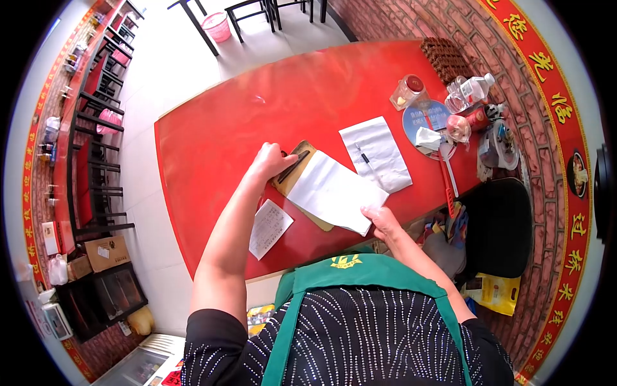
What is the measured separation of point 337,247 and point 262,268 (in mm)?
209

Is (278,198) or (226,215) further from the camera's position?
(278,198)

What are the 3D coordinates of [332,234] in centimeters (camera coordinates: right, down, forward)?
(6.6, 10.8, 51.0)

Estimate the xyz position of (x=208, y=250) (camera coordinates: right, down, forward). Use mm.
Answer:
(-152, 88, 269)

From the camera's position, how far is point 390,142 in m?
0.513

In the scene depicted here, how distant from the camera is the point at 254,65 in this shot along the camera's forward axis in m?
1.247

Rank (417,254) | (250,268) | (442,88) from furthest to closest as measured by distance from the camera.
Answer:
(442,88) → (250,268) → (417,254)

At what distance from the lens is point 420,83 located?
0.394 metres

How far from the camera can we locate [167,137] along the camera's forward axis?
1.677 feet

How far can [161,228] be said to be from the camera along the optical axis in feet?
3.270

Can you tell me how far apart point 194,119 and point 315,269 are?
0.546m

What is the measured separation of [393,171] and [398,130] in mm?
126

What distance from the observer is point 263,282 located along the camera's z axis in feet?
1.684

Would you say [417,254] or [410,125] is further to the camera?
[410,125]

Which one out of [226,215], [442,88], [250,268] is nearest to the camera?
[226,215]

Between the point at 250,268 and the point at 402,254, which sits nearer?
the point at 402,254

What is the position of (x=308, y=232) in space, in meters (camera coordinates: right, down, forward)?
(0.001, 0.101, 0.508)

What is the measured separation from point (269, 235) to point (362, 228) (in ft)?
0.768

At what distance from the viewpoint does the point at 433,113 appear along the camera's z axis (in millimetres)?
521

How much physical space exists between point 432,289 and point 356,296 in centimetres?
10.6

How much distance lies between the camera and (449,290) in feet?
0.903

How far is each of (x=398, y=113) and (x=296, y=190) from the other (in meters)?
0.379

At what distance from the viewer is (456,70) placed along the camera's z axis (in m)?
0.462
